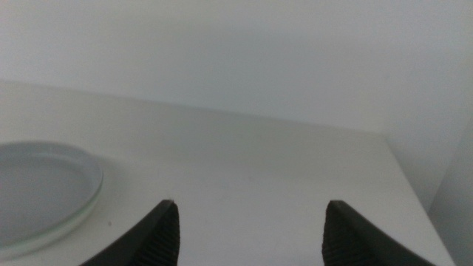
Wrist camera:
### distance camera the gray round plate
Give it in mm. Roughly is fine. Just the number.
395

